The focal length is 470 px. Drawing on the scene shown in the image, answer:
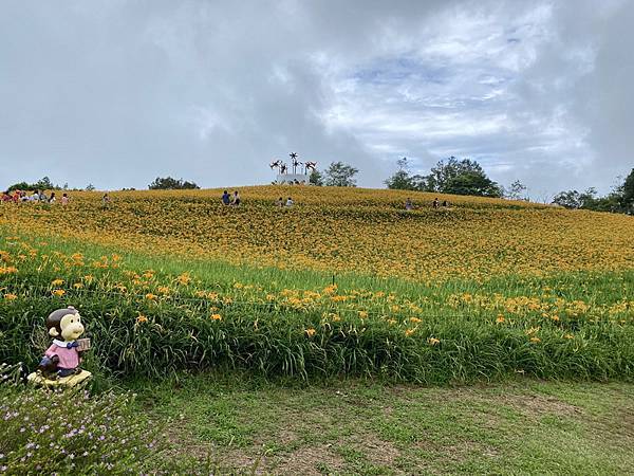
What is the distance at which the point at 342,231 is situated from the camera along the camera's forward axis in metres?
16.5

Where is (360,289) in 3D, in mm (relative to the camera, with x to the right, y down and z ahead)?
(599, 700, 6414)

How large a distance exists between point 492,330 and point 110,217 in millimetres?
14258

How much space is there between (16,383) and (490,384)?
380 centimetres

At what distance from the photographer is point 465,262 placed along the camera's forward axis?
11.4 metres

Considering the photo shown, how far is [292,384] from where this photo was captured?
160 inches

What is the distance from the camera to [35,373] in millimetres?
3020

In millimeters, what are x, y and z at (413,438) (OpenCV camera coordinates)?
(674, 1395, 3271)

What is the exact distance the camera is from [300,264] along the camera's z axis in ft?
31.0

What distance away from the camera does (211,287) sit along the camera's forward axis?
5.73 m

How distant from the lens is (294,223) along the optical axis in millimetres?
17094

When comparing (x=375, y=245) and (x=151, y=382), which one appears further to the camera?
(x=375, y=245)

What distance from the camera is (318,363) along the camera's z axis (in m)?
4.26

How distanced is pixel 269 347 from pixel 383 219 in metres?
15.8

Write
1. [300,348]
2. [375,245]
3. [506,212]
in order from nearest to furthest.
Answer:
[300,348] < [375,245] < [506,212]

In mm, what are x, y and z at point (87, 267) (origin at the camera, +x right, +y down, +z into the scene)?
(-2661, 336, 5438)

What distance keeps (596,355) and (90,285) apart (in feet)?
17.5

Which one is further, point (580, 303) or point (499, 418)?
point (580, 303)

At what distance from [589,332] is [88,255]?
6666mm

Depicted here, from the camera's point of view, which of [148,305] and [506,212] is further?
[506,212]

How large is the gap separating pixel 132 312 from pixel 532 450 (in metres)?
3.36

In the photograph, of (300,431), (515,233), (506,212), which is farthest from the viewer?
(506,212)

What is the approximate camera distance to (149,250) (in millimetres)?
9211
